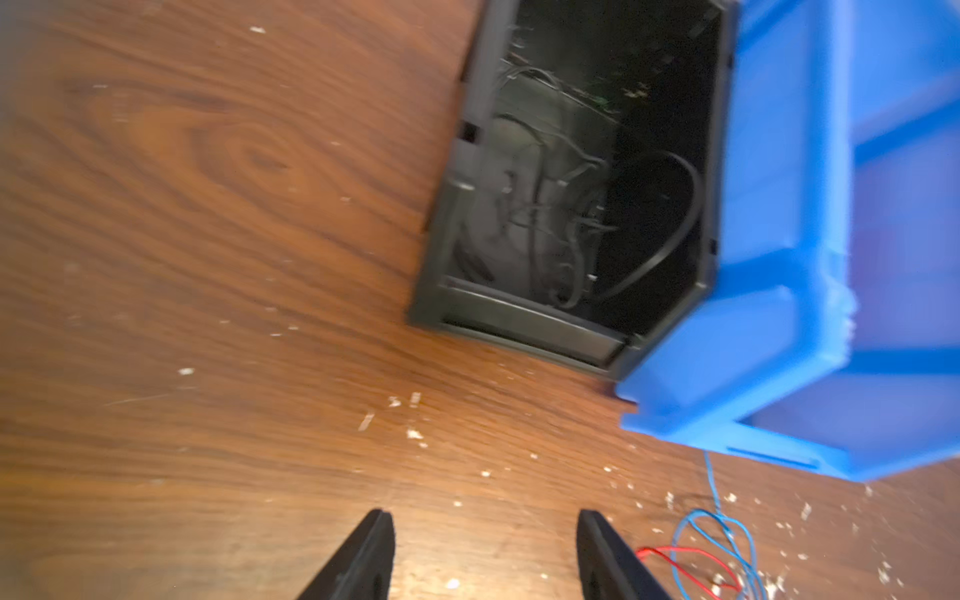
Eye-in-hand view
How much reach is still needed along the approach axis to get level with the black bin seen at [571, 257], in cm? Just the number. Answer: 14.6
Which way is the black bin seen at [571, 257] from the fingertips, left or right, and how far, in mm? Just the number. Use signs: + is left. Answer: -58
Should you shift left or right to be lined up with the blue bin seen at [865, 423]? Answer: right
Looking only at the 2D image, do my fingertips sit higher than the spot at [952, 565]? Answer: yes
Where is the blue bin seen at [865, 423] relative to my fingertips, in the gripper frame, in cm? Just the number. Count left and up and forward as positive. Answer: (-22.2, -4.5, 8.7)
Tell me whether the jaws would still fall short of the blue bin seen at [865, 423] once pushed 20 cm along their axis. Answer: no
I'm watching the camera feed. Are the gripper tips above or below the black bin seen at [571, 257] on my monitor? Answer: below
